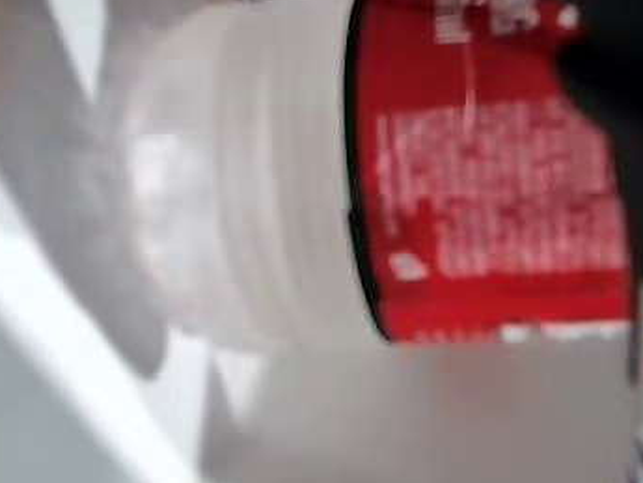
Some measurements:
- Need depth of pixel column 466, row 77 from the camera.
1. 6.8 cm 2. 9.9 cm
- 2.
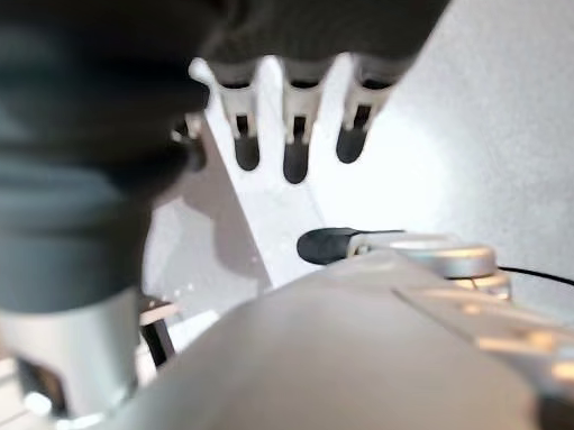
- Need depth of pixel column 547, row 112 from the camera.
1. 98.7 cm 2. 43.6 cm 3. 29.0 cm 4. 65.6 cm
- 4.
